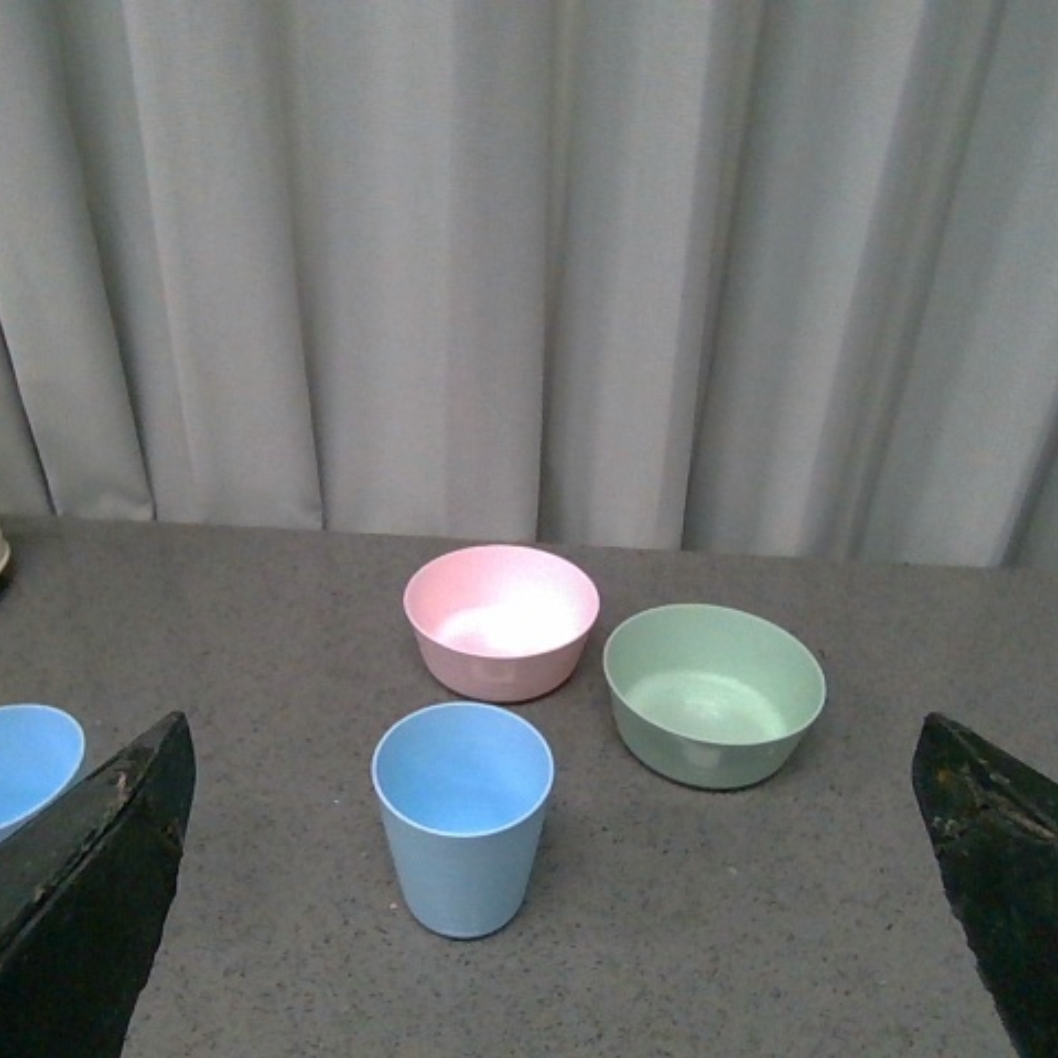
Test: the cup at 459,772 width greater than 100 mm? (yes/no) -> no
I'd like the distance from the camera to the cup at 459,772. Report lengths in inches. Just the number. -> 16.3
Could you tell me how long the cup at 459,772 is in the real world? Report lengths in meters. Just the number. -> 0.100
